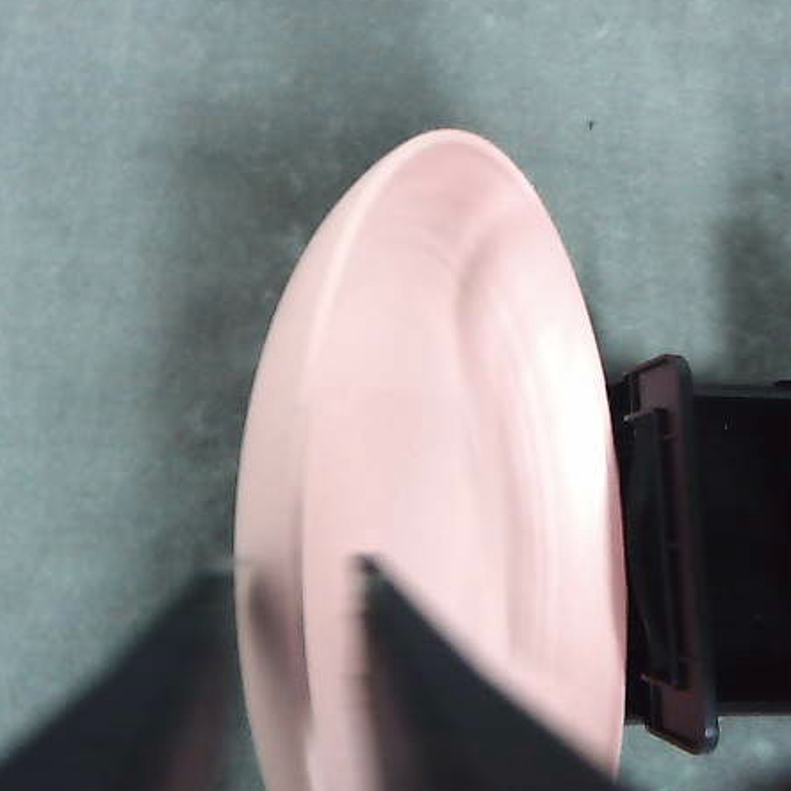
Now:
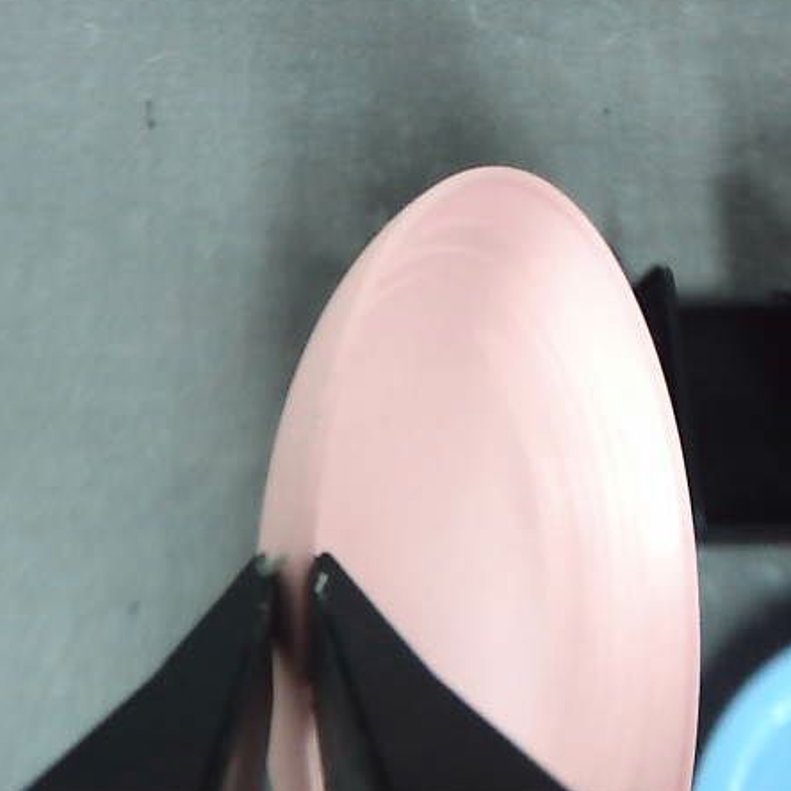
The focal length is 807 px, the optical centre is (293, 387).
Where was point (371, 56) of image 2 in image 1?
[296, 19]
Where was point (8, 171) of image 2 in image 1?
out of view
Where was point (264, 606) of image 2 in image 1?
on the gripper
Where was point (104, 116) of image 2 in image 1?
out of view
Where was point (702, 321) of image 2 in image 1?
[695, 410]
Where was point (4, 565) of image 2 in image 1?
out of view
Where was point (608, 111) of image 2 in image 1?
[593, 124]
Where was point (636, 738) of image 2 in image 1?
out of view
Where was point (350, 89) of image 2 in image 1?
[264, 62]
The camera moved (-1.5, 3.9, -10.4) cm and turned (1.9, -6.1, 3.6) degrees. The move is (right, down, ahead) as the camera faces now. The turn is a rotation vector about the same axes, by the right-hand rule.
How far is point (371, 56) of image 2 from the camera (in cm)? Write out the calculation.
Same point in image 1: (296, 19)
Lens distortion: small
Without the rotation = (296, 19) rotated by (-1.9, 6.1, -3.6) degrees = (359, 47)
Disparity in x = 359 - 371 = -12 px
Pixels from centre = 359 - 293 = 66 px
Depth = (focal length * move right - pixels from centre * move ahead) / disparity = (807 * (-1.5) - 66 * (-10.4)) / (-12) = (-1210.5 - (-686.4)) / (-12) = -524.1 / (-12) = 43.7 cm
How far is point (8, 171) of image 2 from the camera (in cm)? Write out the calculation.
Same point in image 1: out of view, so can't triangulate
Depth ≈ 42.3 cm
